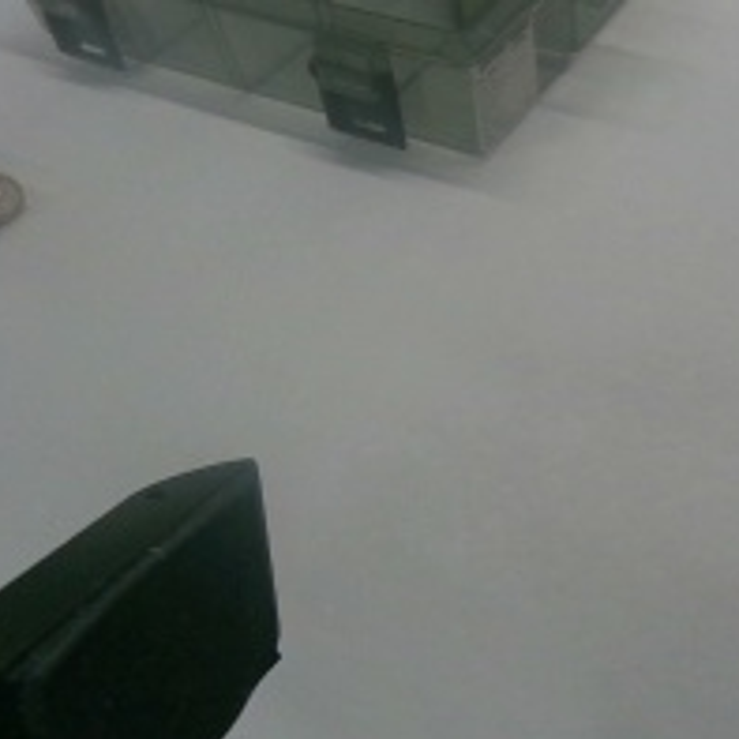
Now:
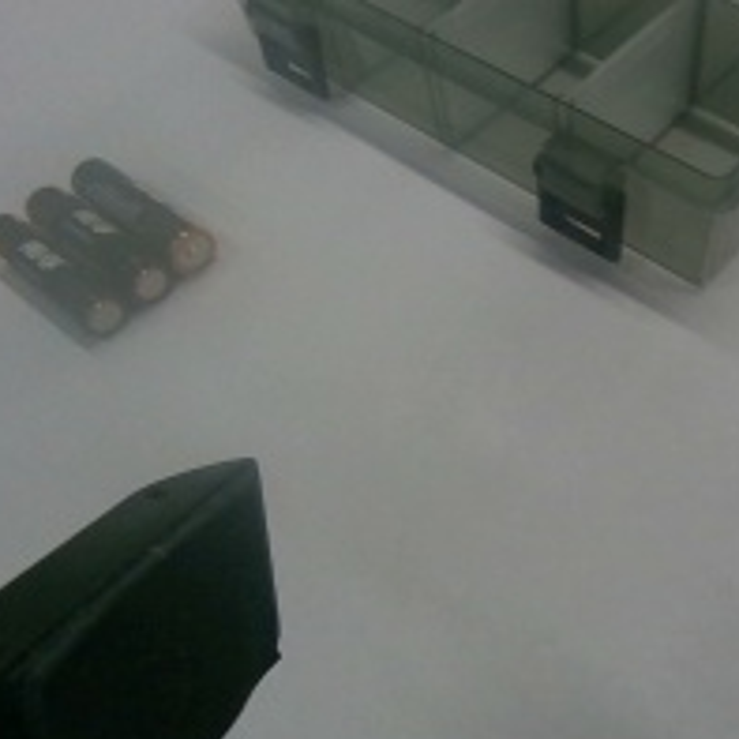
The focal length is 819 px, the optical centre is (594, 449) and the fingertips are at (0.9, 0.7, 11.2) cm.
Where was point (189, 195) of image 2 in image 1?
out of view
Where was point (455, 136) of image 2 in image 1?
[250, 81]
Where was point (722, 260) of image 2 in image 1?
[497, 130]
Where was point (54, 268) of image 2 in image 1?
out of view
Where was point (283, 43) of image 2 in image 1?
[70, 18]
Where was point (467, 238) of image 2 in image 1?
[267, 157]
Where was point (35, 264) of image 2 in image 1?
out of view
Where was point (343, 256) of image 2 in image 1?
[151, 188]
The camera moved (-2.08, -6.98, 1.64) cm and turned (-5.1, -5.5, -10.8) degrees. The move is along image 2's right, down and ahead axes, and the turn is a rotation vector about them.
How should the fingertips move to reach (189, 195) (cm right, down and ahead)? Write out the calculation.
Match in image 1: out of view, so can't triangulate
Depth by eye ~ 25.1 cm
Right of the camera = (x - centre x) * depth / focal length = (189 - 594) * 25.1 / 819 = -12.4 cm
Down from the camera = (y - centre y) * depth / focal length = (195 - 449) * 25.1 / 819 = -7.8 cm
From the fingertips = (right, down, depth) - fingertips = (-12.4, -7.8, 25.1) - (0.9, 0.7, 11.2) = (-13.3, -8.5, 13.9) cm
If I closed now, would that point be between the fingertips? no
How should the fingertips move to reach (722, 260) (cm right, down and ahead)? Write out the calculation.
Match in image 1: (497, 130)
Lens distortion: small
Without the rotation = (497, 130) rotated by (5.1, 5.5, 10.8) degrees = (644, 39)
Disparity in y = 39 - 260 = -221 px
Pixels from centre = 39 - 449 = -410 px
Depth = (focal length * move down - pixels from centre * move ahead) / disparity = (819 * (-6.98) - (-410) * 1.64) / (-221) = (-5716.62 - (-672.4)) / (-221) = -5044.22 / (-221) = 22.8 cm
Right of the camera = (x - centre x) * depth / focal length = (722 - 594) * 22.8 / 819 = 3.6 cm
Down from the camera = (y - centre y) * depth / focal length = (260 - 449) * 22.8 / 819 = -5.3 cm
From the fingertips = (right, down, depth) - fingertips = (3.6, -5.3, 22.8) - (0.9, 0.7, 11.2) = (2.7, -6.0, 11.6) cm
If I closed now, would that point be between the fingertips? no
